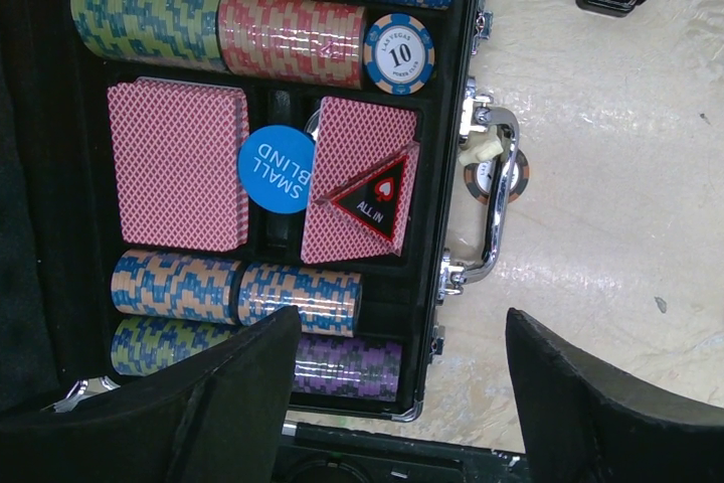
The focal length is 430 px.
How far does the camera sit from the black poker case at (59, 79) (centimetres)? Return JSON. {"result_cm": 21.7}
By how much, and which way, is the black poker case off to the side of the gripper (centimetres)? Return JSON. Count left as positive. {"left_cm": 17.7}
